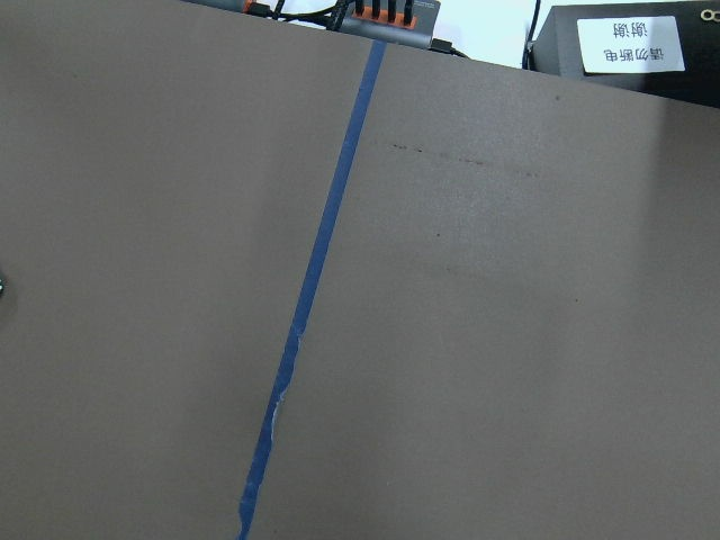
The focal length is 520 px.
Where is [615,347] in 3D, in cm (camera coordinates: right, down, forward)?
(16.6, 5.2, 34.0)

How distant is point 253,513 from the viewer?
0.327 meters

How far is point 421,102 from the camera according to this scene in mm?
379

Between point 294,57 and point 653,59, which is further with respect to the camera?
point 653,59

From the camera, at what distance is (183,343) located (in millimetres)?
350

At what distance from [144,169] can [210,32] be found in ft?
0.388

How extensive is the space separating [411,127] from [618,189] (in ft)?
0.494

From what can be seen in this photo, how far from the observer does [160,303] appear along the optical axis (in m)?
0.356

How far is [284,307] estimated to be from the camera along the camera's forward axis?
352 millimetres

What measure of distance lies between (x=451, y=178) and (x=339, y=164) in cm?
8.0

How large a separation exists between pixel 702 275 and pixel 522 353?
0.133 meters

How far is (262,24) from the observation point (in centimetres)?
39.6

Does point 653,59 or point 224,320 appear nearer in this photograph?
point 224,320

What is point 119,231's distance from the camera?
1.203 ft

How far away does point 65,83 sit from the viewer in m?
0.391

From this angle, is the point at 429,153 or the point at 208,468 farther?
the point at 429,153

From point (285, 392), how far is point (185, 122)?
0.685 ft

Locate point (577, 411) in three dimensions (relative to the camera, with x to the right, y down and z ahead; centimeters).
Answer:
(13.8, 9.2, 33.3)

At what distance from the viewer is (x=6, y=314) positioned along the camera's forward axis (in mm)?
357

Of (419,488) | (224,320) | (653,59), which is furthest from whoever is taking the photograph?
(653,59)

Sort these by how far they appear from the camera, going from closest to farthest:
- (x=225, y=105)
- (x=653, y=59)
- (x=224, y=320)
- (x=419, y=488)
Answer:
(x=419, y=488) < (x=224, y=320) < (x=225, y=105) < (x=653, y=59)

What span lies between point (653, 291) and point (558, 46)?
214 millimetres

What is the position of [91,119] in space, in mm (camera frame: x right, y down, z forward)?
(-200, -110, 385)
